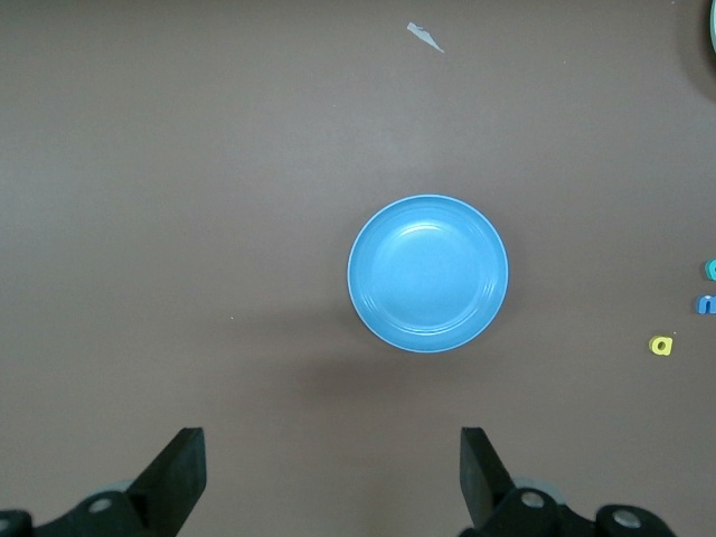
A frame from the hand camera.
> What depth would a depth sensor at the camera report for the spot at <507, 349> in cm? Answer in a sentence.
Measured from the camera, the spot at <507, 349> is 57.0cm away.
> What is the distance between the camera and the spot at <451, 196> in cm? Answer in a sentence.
The range from the camera to the spot at <451, 196> is 54.6cm.
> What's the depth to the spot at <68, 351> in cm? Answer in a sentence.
In this image, the depth of the spot at <68, 351> is roughly 58.4cm.
